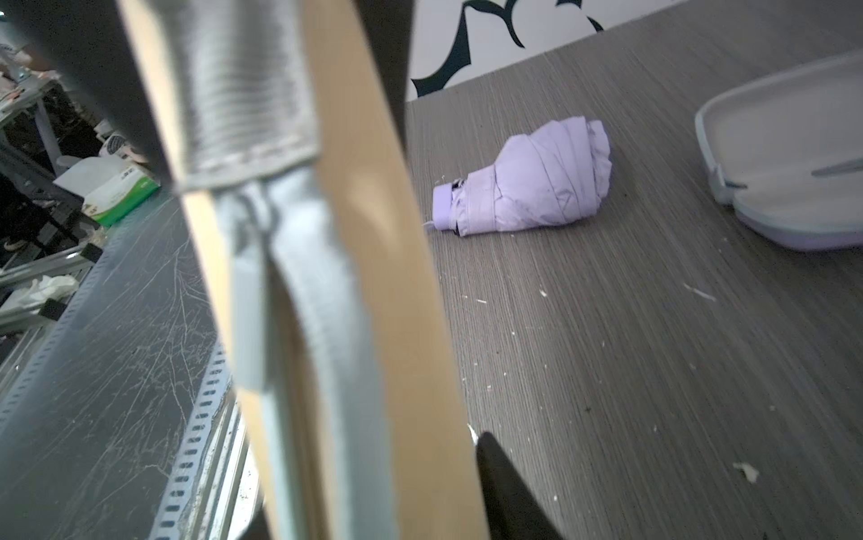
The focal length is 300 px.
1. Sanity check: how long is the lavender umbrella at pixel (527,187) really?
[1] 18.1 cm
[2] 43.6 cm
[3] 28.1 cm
1
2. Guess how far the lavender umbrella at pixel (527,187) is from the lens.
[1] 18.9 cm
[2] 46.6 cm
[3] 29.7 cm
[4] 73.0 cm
3
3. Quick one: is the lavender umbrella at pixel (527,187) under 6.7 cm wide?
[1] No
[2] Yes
1
